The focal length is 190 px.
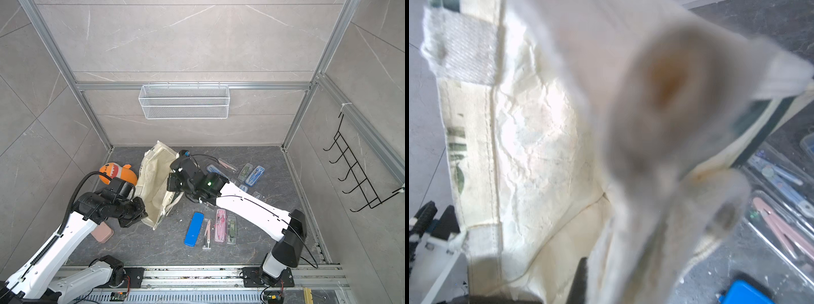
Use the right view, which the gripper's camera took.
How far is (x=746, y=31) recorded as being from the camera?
15.31 inches

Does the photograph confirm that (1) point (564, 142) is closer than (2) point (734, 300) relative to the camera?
Yes

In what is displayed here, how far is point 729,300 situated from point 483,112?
14.34 inches

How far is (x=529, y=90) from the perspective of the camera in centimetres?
14.8

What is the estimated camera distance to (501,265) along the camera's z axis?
18.2 cm

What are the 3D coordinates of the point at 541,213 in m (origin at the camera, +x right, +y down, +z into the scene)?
(-0.076, 0.062, 0.202)

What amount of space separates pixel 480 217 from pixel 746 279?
34.9cm

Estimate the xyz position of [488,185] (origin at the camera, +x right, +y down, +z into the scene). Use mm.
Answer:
(-108, 27, 160)

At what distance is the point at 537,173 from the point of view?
0.626ft

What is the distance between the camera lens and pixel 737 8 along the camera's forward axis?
16.13 inches

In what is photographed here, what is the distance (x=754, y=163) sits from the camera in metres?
0.318

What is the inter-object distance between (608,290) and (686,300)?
0.311 meters

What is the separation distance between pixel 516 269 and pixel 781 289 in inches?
13.19

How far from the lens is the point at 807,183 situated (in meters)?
0.286

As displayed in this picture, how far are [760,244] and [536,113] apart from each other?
1.118 ft

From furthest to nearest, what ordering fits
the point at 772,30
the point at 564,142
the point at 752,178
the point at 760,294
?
the point at 772,30, the point at 752,178, the point at 760,294, the point at 564,142

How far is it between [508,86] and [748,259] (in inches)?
14.28

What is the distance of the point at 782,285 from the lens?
26.6 cm

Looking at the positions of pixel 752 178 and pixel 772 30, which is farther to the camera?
pixel 772 30

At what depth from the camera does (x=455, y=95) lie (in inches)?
4.84

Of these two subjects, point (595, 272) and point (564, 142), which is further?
point (564, 142)

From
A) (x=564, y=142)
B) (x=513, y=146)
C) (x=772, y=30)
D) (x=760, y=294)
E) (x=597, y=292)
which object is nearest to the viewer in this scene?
(x=597, y=292)

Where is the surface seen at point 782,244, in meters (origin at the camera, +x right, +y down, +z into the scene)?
(0.232, 0.119, 0.278)
